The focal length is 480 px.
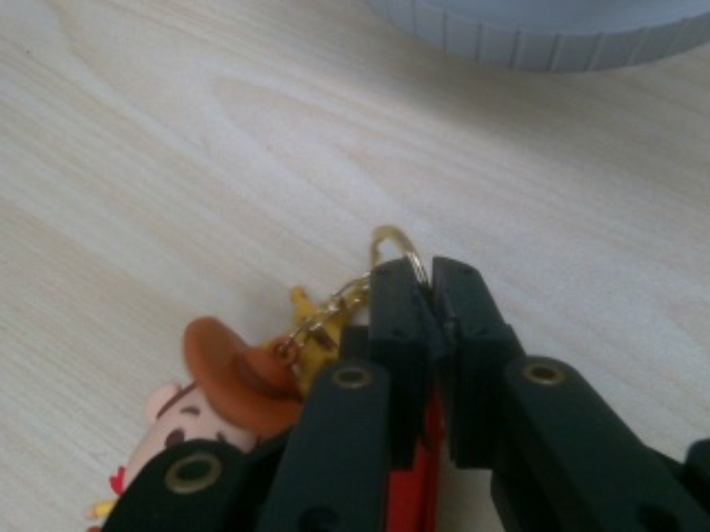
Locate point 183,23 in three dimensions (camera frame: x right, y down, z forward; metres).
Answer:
(-0.057, -0.082, 0.163)

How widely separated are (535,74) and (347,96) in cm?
5.5

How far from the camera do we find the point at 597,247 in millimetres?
124

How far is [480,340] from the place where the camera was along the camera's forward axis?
7.4cm

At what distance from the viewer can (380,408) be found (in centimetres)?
6.3

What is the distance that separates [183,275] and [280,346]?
0.054 meters

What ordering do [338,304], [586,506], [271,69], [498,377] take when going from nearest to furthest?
[586,506]
[498,377]
[338,304]
[271,69]

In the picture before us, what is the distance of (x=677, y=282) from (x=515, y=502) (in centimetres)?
8.4

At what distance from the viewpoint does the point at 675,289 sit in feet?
0.387

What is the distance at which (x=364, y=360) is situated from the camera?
0.077 m

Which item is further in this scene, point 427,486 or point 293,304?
point 293,304

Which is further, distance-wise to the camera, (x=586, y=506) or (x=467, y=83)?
(x=467, y=83)

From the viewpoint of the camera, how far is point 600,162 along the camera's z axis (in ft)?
0.418

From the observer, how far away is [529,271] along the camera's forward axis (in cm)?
12.6

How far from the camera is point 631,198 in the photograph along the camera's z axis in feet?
0.408

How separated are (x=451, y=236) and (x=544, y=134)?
39mm

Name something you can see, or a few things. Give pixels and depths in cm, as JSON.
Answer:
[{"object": "white stand", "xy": [573, 27], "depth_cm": 12.2}]

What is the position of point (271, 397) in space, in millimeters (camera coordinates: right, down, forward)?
(-16, 25, 93)
